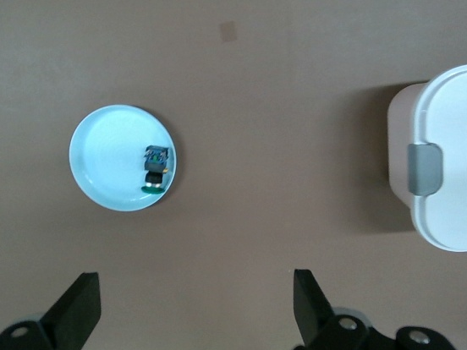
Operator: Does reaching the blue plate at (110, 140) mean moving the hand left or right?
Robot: Should be left.
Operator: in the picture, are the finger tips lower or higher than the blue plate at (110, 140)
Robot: The finger tips are lower in the picture.
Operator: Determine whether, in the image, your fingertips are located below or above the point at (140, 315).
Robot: In the image, the fingertips are above the point at (140, 315).
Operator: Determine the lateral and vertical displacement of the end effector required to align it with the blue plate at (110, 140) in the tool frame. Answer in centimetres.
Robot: It's 17.8 cm left and 4.7 cm up.
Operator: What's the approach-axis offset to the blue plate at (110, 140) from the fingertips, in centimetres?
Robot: Close to 40.7 cm.
